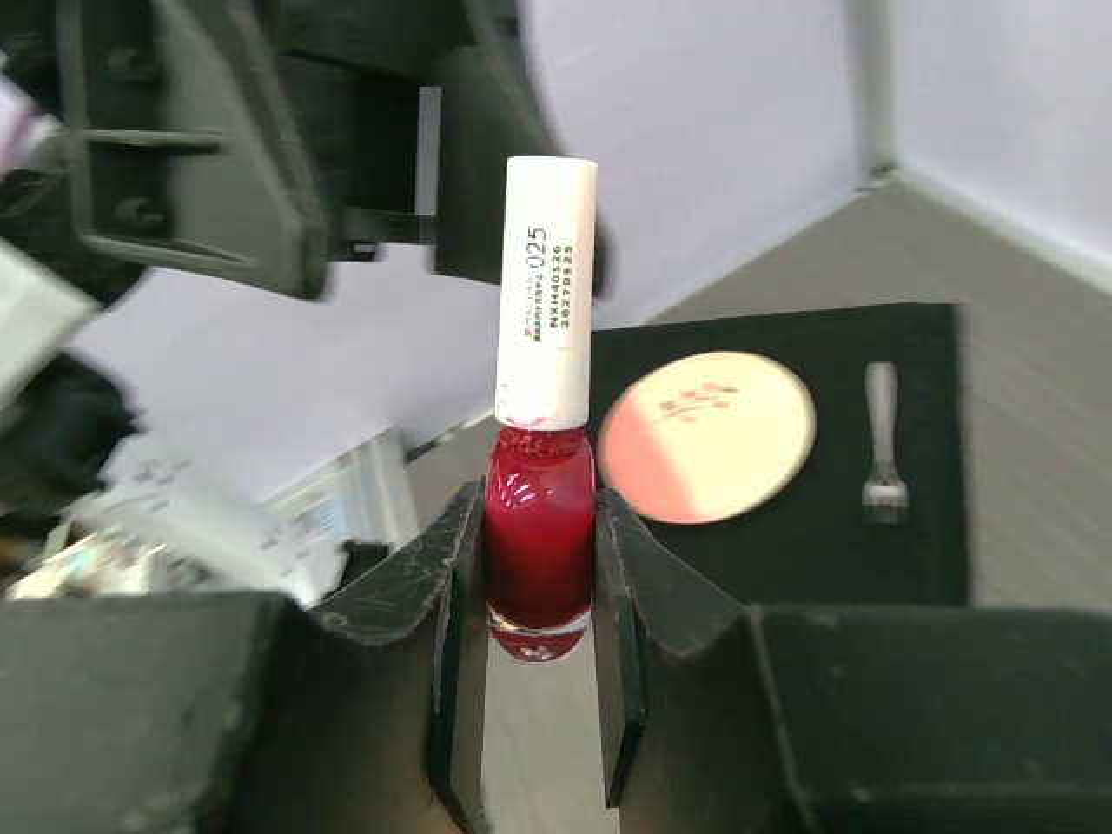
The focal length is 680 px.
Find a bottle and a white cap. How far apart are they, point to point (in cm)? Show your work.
Bottle: at (539, 522), depth: about 11.7 cm
White cap: at (542, 391), depth: about 11.4 cm
Difference across the image: about 2.2 cm
Depth difference = 11.7 - 11.4 = 0.3 cm
Straight-line distance = sqrt(difference across the image^2 + depth difference^2) = sqrt(2.2^2 + 0.3^2) = 2.2 cm
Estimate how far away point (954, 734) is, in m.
0.030
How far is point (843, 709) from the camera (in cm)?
3.3
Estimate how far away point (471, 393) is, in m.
0.915
